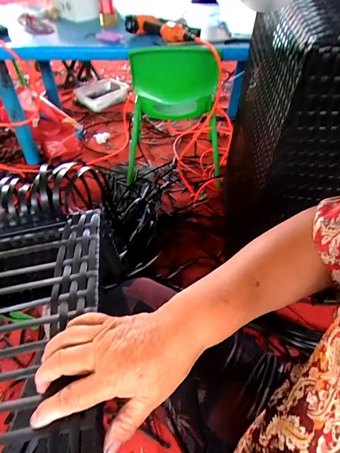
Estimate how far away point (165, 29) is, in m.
0.952
